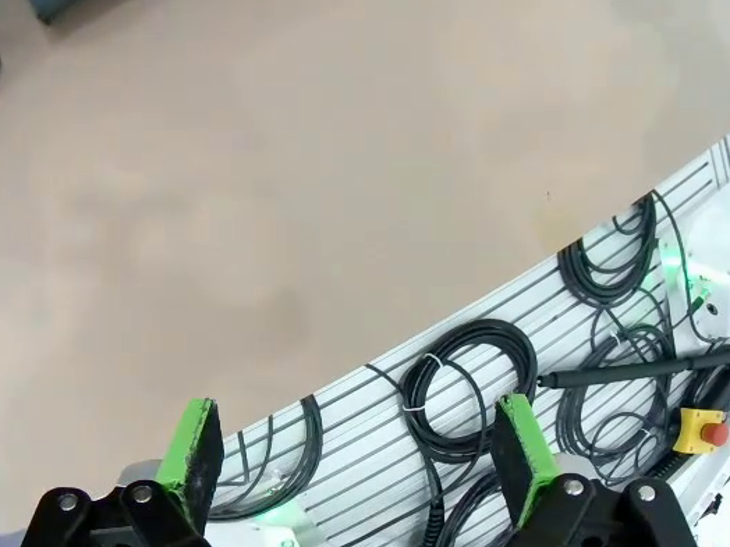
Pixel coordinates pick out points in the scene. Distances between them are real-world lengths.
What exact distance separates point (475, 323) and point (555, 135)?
9.83 inches

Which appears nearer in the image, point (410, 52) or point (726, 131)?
point (410, 52)

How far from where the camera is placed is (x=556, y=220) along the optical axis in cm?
41.3

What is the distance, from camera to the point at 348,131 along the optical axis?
351 mm

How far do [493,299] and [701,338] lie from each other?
38.6cm

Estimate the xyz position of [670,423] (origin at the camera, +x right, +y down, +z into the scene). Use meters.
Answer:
(0.520, 0.253, 0.717)

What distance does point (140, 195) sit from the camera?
12.60 inches

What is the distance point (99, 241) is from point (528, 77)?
1.168 ft

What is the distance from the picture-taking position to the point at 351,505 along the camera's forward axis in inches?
23.08

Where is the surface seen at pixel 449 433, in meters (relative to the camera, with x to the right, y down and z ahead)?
(0.107, 0.200, 0.604)

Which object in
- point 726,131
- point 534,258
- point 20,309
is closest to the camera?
point 20,309

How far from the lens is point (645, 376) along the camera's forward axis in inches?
25.47

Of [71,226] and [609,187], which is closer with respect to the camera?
[71,226]

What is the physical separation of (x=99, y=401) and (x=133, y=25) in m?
0.278

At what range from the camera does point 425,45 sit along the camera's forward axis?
0.352 m

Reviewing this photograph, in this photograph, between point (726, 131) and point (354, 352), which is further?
point (726, 131)

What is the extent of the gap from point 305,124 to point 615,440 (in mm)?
670

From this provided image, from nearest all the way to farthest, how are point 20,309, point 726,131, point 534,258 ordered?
1. point 20,309
2. point 534,258
3. point 726,131

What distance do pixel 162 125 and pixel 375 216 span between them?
0.166 meters

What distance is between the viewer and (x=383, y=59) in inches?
13.61

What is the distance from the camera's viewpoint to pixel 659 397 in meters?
0.699

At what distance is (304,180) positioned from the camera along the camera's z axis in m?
0.349

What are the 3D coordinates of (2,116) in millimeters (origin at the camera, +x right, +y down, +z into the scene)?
(-256, -112, 278)
